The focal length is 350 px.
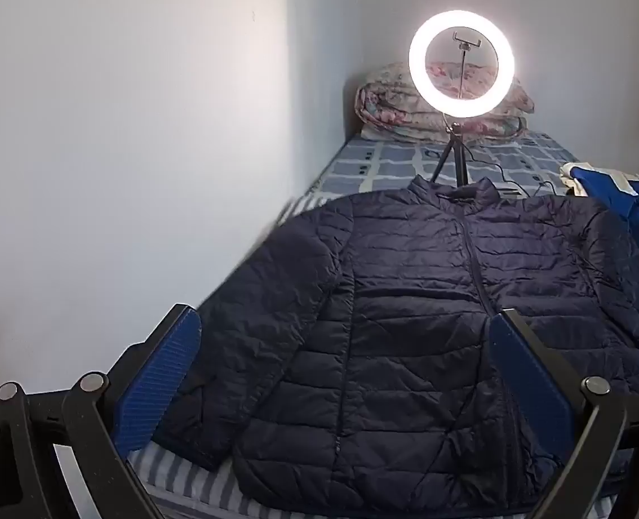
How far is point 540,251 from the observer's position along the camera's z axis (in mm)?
574

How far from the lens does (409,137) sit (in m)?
1.337

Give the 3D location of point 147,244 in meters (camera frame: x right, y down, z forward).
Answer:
(-0.219, -0.014, 0.400)

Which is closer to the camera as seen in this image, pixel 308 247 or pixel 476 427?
pixel 476 427

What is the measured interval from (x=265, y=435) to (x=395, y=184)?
31.64 inches

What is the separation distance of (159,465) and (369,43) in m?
1.915

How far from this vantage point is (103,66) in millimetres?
268

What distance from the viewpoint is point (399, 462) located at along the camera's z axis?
30.1 cm

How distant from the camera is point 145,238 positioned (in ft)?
1.289

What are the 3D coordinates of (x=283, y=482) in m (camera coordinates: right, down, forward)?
(-0.038, 0.219, 0.285)

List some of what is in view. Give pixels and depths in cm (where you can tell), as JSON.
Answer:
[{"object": "dark navy quilted puffer jacket", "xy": [413, 306], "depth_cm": 47.7}, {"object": "lit ring light", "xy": [461, 72]}]

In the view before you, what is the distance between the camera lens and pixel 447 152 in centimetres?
83.2

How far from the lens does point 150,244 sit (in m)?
0.404

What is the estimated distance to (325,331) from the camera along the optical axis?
0.476 m

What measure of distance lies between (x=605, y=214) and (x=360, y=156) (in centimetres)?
89.2

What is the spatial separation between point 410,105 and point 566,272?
1.012 m

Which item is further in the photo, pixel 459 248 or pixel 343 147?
pixel 343 147
